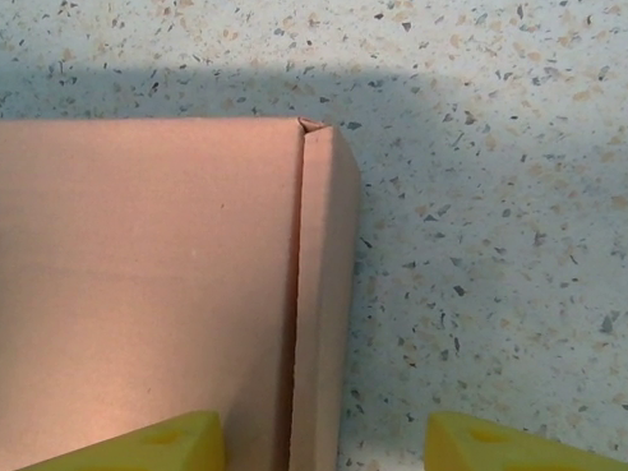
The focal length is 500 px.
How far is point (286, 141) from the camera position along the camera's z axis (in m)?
0.10

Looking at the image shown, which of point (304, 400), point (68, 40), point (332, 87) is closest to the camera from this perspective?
point (304, 400)

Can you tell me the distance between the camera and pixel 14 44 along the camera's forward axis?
0.17 meters

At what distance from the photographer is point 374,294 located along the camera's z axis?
131 millimetres

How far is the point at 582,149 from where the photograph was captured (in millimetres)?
124

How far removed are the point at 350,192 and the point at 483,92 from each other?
0.05 meters

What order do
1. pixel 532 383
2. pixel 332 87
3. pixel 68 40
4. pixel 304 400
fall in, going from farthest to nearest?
pixel 68 40 > pixel 332 87 > pixel 532 383 > pixel 304 400

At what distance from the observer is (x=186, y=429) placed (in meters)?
0.08

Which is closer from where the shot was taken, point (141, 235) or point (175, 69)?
point (141, 235)

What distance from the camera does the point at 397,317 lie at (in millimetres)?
129

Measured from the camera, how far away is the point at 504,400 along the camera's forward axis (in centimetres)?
12.0

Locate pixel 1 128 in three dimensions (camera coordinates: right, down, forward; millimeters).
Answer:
(-73, -25, 116)

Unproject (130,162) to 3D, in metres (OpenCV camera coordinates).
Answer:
(-0.039, -0.015, 0.106)

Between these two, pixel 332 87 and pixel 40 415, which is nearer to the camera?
pixel 40 415

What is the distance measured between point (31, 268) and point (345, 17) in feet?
0.35

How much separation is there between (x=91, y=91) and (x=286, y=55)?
6.6 centimetres

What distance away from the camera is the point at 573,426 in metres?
0.12

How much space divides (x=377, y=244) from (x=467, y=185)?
28 mm

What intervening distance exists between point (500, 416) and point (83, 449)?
0.09 metres

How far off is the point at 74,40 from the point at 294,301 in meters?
0.13

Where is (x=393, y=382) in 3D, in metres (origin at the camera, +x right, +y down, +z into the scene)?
(0.020, 0.038, 0.127)

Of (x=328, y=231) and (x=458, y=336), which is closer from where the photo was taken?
(x=328, y=231)

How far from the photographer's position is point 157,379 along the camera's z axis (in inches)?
3.89
